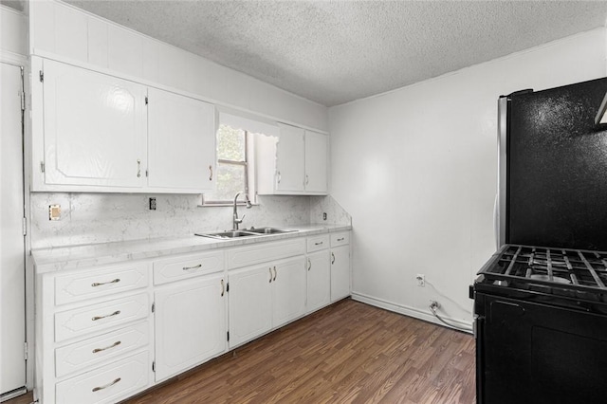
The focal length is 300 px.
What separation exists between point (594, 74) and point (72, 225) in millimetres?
3925

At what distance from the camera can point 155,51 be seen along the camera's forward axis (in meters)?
2.28

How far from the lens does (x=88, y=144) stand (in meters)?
1.93

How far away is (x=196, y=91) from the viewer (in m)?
2.55

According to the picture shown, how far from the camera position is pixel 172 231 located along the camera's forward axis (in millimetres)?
2641

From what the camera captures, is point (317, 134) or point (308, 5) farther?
point (317, 134)

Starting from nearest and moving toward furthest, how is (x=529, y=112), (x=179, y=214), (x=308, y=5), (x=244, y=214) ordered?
(x=529, y=112) < (x=308, y=5) < (x=179, y=214) < (x=244, y=214)

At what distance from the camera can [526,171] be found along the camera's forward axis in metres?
1.56

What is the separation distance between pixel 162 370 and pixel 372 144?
2937 millimetres

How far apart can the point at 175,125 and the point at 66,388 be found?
180 cm

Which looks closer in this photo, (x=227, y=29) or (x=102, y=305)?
(x=102, y=305)

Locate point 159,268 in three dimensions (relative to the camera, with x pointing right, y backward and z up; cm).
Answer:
(-94, -195, -44)

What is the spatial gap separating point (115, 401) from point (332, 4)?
9.00 ft

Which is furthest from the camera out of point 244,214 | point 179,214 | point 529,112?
point 244,214

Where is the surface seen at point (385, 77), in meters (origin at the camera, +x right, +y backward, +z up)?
(0.82, -2.99, 1.25)

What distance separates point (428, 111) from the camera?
3.05 metres

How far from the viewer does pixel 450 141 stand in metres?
2.89

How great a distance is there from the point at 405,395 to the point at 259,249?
4.88ft

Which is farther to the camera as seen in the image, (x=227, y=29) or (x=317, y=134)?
(x=317, y=134)

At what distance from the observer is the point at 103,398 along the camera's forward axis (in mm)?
1712

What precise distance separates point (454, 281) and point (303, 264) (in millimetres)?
1474

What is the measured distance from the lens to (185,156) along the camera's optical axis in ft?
8.00

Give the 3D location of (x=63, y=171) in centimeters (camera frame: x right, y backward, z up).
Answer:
(-148, -184, 19)
